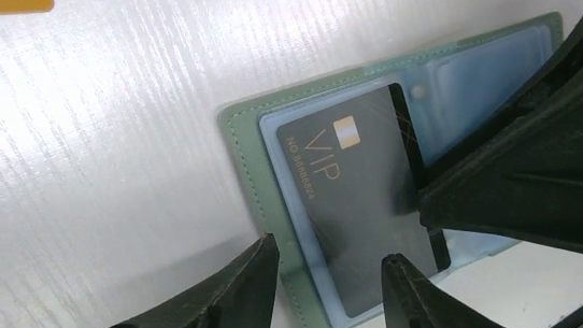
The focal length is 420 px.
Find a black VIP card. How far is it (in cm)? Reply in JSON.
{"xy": [350, 151], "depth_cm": 17.0}
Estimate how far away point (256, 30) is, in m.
0.15
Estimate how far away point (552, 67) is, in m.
0.15
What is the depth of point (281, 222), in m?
0.17
